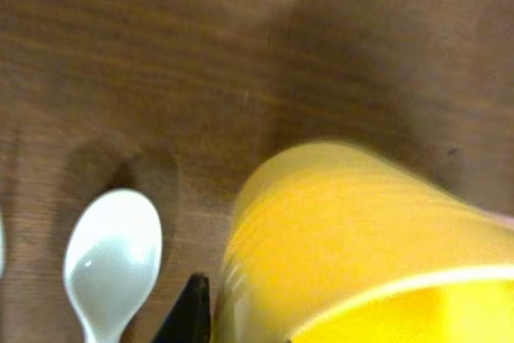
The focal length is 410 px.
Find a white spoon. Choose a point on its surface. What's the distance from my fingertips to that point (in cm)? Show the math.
Where the fingertips would meet: at (220, 294), depth ≈ 9.5 cm
White spoon: at (112, 266), depth ≈ 14.7 cm
Ahead = object depth - fingertip depth = 14.7 - 9.5 = 5.2 cm
Right of the fingertips ≈ -3.9 cm
Down from the fingertips ≈ 0.8 cm
Distance = √(ahead² + right² + down²) = √(5.2² + (-3.9)² + 0.8²) = 6.5 cm
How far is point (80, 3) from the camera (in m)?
0.136
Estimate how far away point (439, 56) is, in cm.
17.3
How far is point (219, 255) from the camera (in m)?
0.165
